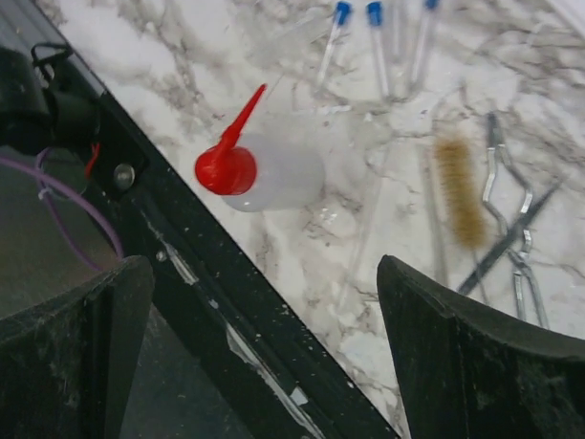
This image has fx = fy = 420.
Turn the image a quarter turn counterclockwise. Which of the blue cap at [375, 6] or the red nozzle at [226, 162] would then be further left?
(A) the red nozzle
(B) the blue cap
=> (B) the blue cap
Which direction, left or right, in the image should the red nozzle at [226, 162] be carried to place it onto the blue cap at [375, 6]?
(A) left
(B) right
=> (B) right
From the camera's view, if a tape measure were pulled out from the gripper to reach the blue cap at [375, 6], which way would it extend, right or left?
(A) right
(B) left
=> (A) right
